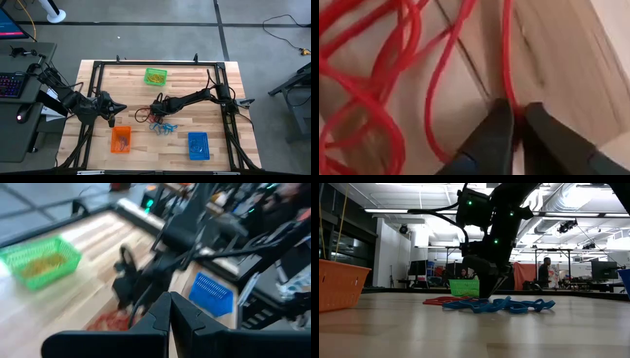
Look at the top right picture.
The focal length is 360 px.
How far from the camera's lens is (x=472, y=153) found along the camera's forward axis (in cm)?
7.5

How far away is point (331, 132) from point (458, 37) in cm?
4.6

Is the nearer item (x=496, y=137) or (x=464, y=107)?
(x=496, y=137)

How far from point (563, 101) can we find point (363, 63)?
0.059 metres

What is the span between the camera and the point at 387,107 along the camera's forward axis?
0.106 meters

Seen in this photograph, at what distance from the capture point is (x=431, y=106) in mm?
105

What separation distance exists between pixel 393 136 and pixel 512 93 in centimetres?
3.6

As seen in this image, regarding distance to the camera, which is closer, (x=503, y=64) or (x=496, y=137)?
(x=496, y=137)

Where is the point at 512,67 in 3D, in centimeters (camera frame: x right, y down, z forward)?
(1.1, -0.6, 10.4)

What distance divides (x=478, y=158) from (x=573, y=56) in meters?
0.047

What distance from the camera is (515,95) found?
0.105 m

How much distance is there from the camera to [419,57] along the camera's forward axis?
105mm

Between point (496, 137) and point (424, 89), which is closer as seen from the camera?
point (496, 137)

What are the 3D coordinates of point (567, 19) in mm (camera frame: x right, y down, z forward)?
(27, -19, 101)

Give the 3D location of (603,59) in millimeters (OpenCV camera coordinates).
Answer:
(37, -8, 103)

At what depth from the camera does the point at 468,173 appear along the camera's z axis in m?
0.067

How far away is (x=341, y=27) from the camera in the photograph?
0.106 metres

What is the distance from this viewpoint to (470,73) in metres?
0.105

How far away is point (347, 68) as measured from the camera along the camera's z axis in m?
0.106
